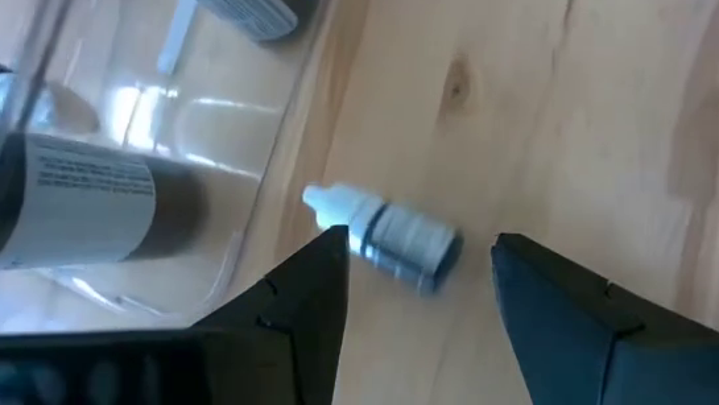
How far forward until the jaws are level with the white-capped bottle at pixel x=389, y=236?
0.7 in
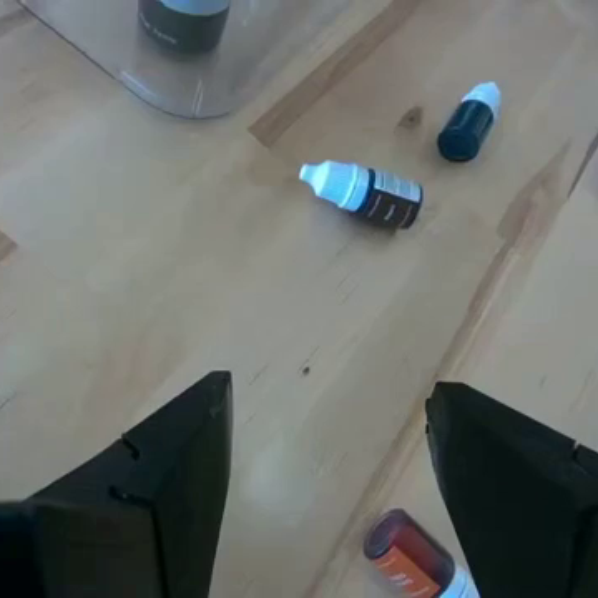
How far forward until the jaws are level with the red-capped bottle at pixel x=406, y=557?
1.2 in
